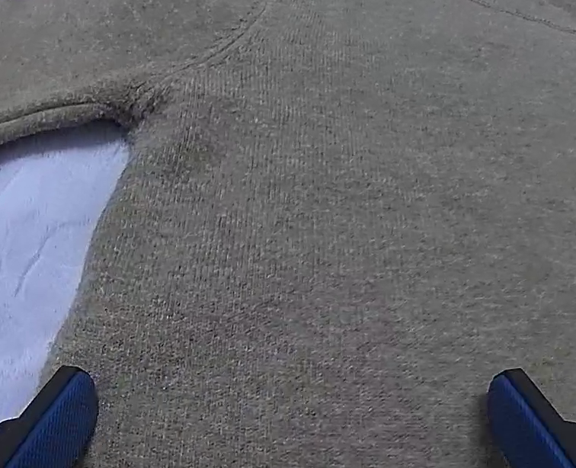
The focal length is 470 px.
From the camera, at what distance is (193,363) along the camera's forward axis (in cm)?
12.0

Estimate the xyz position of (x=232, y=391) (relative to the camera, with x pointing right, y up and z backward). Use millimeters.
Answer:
(-14, -41, -117)

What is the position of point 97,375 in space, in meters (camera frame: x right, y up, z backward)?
(-0.051, -0.038, -0.115)

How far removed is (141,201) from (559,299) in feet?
0.44

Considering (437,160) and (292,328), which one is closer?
(292,328)

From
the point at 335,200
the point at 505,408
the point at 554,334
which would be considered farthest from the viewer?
the point at 335,200

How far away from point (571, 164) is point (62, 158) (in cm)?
19.6

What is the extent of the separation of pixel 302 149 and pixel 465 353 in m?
0.08

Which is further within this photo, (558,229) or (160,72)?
(160,72)

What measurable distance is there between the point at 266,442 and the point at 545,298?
0.300 feet

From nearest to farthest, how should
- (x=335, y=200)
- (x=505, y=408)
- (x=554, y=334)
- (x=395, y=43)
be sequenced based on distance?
1. (x=505, y=408)
2. (x=554, y=334)
3. (x=335, y=200)
4. (x=395, y=43)

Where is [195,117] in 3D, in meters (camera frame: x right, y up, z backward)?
(-0.032, 0.040, -0.159)

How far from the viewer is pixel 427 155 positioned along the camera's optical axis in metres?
0.16

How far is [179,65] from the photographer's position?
177 millimetres

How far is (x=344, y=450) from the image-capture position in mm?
109

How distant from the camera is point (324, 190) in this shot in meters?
0.15

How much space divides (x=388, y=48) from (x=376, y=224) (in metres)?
0.10

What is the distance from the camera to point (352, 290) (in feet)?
0.43

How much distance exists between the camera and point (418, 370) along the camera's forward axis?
0.395 feet

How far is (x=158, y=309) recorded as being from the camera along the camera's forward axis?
12.7 centimetres

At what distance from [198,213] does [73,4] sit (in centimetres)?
15.3

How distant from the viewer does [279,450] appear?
0.11 metres

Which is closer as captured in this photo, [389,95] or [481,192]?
[481,192]
